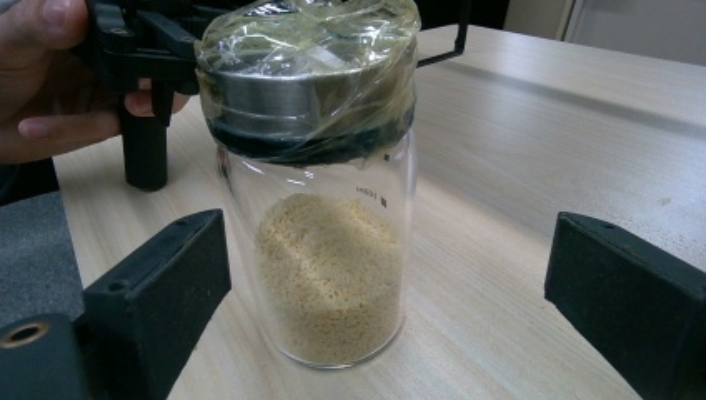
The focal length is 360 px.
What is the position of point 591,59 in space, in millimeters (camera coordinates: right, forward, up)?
(292, 435, 173)

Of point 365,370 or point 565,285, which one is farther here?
point 365,370

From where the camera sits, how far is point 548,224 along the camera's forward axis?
0.645 ft

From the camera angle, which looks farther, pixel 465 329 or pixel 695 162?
pixel 695 162

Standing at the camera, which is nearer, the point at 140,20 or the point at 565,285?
the point at 565,285

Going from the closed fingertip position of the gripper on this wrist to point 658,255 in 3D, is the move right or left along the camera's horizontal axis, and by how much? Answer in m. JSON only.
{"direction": "right", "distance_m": 0.050}

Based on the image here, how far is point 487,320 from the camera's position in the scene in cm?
14.9

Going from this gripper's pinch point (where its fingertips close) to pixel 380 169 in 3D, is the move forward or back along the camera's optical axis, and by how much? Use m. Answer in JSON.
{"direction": "back", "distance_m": 0.022}

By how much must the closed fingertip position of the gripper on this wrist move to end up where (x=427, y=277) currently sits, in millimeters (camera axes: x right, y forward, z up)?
(26, 56, -27)

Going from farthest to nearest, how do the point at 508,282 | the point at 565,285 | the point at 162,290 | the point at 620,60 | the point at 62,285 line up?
the point at 62,285 → the point at 620,60 → the point at 508,282 → the point at 565,285 → the point at 162,290

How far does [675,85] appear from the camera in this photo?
0.36m

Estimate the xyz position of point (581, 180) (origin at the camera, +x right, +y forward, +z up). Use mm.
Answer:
(146, 228, 13)

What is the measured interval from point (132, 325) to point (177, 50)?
4.43 inches

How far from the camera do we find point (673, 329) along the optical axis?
0.203 ft

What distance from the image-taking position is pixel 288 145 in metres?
0.08

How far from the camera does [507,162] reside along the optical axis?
247 mm

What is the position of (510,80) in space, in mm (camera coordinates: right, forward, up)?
(166, 376, 126)

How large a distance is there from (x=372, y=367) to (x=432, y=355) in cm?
2.3

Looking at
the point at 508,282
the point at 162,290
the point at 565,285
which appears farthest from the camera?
the point at 508,282

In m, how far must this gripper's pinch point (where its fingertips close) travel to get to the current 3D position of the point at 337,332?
0.04

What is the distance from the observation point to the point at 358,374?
5.19 inches

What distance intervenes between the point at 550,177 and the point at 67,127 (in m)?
0.28

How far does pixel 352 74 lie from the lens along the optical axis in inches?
2.83

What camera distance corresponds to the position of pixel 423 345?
0.462 ft

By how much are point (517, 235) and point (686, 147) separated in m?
0.18

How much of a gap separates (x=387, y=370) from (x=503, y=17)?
1435 millimetres

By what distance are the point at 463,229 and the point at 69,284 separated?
3.792ft
